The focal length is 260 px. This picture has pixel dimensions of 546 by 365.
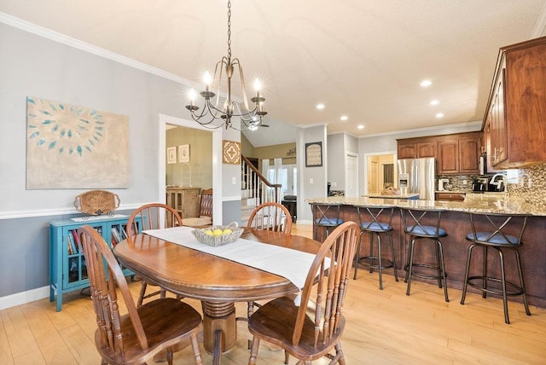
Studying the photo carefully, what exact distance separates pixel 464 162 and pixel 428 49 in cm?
447

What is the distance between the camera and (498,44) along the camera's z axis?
278cm

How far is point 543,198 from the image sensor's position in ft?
8.94

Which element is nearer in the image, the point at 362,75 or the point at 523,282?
the point at 523,282

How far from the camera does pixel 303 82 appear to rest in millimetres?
3820

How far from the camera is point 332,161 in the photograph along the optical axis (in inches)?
301

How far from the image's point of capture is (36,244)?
2.51 meters

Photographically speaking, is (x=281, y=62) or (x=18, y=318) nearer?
(x=18, y=318)

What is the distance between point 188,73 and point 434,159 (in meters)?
5.97

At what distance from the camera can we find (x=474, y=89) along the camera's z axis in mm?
4070

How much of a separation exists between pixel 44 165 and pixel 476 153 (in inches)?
306

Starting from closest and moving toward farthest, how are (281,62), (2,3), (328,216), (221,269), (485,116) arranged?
(221,269) → (2,3) → (281,62) → (328,216) → (485,116)

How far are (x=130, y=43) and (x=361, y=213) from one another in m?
3.34

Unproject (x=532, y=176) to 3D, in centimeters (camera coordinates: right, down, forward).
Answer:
(303, -7, 306)

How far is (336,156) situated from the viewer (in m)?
7.55

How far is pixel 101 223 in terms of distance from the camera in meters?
2.61

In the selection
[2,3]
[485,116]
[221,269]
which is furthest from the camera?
[485,116]

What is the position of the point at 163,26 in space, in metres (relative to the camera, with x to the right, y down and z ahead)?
(-1.02, -1.46, 2.45)

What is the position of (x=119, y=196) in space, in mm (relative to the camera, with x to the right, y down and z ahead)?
(-1782, 164, 3061)

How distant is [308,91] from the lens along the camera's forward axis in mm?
4211

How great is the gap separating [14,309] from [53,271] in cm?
39

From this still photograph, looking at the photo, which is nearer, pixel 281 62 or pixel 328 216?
pixel 281 62

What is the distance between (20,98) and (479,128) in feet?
26.6
